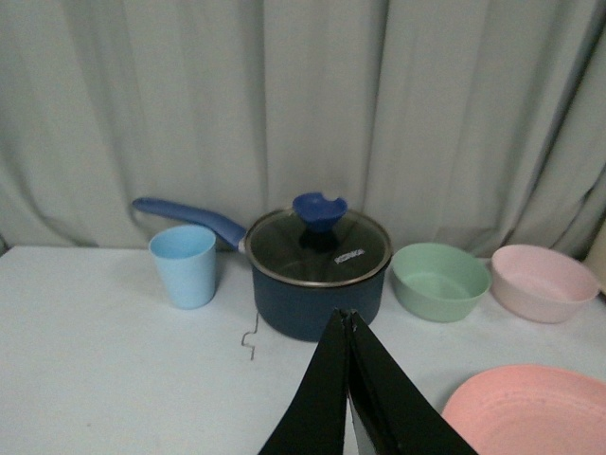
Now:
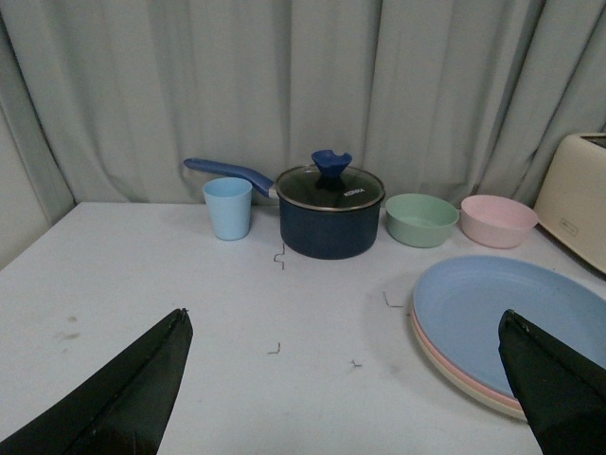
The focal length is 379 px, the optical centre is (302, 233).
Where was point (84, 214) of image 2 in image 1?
[10, 269]
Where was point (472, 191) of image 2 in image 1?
[505, 238]
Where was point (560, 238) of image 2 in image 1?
out of view
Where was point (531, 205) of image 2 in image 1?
[582, 255]
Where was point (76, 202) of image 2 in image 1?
[7, 246]
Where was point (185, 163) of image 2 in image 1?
[134, 205]
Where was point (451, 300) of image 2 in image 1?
[489, 425]
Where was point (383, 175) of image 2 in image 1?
[389, 219]
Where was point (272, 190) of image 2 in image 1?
[242, 244]
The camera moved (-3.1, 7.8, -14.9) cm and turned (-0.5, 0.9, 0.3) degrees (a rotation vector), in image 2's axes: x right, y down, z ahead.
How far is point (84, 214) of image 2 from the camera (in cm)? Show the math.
Match in image 1: (10, 269)
Lens distortion: small
Without the rotation = (10, 269) rotated by (0.5, -0.9, -0.3) degrees = (1, 268)
Shift in x = 1 - 84 = -83 px
Pixels from centre = 1 - 302 = -301 px
Depth = (focal length * move right - pixels from centre * move ahead) / shift = (379 * (-3.1) - (-301) * (-14.9)) / (-83) = (-1174.9 - 4484.9) / (-83) = -5659.8 / (-83) = 68.2 cm
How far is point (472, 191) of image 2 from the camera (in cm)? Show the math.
Match in image 1: (505, 238)
Lens distortion: small
Without the rotation = (505, 238) rotated by (0.5, -0.9, -0.3) degrees = (497, 234)
Shift in y = 234 - 191 = 43 px
Pixels from centre = 234 - 233 = 1 px
Depth = (focal length * move down - pixels from centre * move ahead) / shift = (379 * 7.8 - 1 * (-14.9)) / 43 = (2956.2 - (-14.9)) / 43 = 2971.1 / 43 = 69.1 cm
